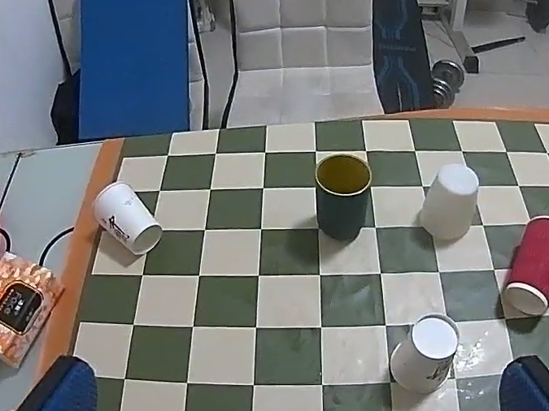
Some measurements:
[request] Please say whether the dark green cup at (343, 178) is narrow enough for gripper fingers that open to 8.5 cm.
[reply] yes
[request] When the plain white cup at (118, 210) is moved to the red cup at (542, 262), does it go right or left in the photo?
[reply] right
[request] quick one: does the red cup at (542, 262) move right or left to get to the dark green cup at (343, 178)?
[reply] left
